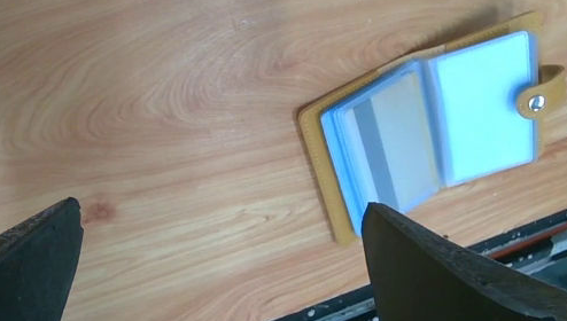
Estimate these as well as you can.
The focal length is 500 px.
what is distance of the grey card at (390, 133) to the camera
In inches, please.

Looking through the camera, the grey card at (390, 133) is about 12.1 inches away.

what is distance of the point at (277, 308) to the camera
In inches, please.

Looking through the camera, the point at (277, 308) is about 13.2 inches away.

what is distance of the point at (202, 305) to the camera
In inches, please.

Looking through the camera, the point at (202, 305) is about 12.0 inches away.

